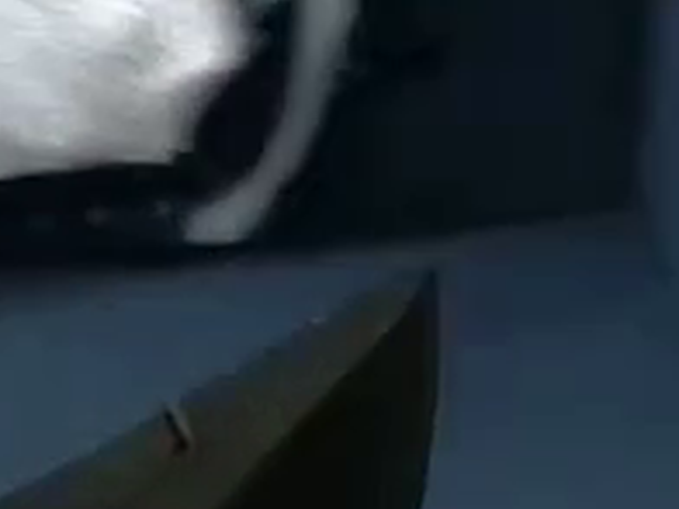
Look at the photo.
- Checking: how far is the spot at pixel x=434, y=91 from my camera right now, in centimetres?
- 35.9 cm
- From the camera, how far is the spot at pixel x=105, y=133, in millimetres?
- 298 mm
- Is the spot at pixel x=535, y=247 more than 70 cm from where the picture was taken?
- no
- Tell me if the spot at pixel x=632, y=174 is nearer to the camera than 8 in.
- no
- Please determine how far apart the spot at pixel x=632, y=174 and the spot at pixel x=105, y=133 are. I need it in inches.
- 6.0 in
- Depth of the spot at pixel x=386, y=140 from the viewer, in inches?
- 14.1 in
